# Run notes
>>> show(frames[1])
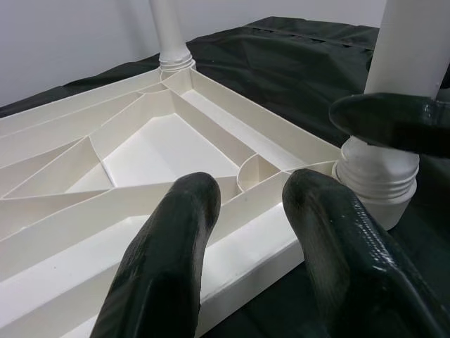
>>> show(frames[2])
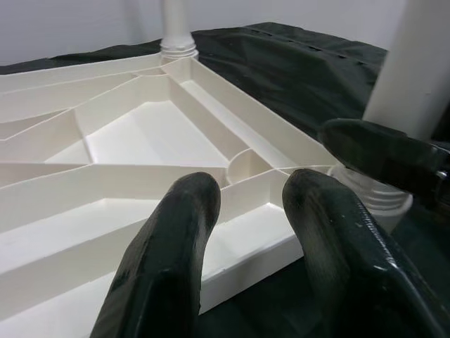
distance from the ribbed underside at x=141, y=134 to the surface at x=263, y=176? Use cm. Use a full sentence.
Between the ribbed underside at x=141, y=134 and the surface at x=263, y=176, the distance is 13.5 cm.
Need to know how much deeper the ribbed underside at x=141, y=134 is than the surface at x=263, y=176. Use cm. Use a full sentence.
The distance from the camera to the ribbed underside at x=141, y=134 exceeds that to the surface at x=263, y=176 by 8.1 cm.
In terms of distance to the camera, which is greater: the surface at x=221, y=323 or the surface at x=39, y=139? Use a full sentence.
Of the surface at x=221, y=323 and the surface at x=39, y=139, the camera is farther from the surface at x=39, y=139.
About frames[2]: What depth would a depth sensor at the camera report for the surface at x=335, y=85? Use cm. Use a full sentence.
The distance between the lens and the surface at x=335, y=85 is 36.0 cm.
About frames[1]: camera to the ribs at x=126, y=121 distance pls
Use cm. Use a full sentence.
The photo places the ribs at x=126, y=121 at a depth of 30.1 cm.
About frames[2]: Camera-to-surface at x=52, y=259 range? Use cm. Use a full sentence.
Seen from the camera, the surface at x=52, y=259 lies at a depth of 13.2 cm.
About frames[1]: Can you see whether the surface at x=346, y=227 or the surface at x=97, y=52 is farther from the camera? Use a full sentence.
Comparing the surface at x=346, y=227 with the surface at x=97, y=52, the object at greater depth is the surface at x=97, y=52.
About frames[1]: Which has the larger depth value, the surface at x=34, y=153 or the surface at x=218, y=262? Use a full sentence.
Out of the surface at x=34, y=153 and the surface at x=218, y=262, the one further from the camera is the surface at x=34, y=153.
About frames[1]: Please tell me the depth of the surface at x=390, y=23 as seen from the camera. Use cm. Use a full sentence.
The distance from the camera to the surface at x=390, y=23 comes out to 12.9 cm.
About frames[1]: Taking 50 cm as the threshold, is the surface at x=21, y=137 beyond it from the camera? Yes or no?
No
